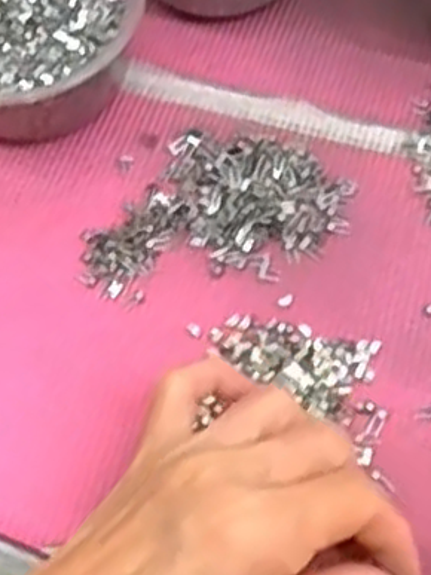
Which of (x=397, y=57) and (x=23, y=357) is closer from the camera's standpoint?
(x=23, y=357)

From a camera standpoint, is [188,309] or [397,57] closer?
[188,309]

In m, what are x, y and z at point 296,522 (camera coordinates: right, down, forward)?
(0.024, 0.067, 0.280)

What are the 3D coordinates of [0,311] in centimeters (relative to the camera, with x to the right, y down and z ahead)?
(-9.1, 0.9, 41.3)

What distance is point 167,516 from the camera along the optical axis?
28.2 centimetres

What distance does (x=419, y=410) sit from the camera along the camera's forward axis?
1.249 feet

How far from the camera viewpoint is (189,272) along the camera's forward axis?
1.361 ft

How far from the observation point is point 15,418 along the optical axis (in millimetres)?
393

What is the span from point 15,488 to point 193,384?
0.097 metres

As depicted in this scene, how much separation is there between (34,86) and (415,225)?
7.04 inches

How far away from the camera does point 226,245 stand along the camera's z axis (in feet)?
1.364

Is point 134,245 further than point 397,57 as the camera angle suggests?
No

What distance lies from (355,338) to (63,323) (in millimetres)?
124

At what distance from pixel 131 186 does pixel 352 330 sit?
12.3 cm

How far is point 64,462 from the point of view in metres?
0.386

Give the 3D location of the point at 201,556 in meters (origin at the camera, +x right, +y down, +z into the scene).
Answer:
(-0.004, 0.074, 0.272)

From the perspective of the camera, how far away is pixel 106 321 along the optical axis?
16.08 inches

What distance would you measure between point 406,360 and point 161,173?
0.141m

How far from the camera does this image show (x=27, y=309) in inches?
16.29

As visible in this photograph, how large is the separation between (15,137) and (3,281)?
0.070m

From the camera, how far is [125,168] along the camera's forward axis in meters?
0.442
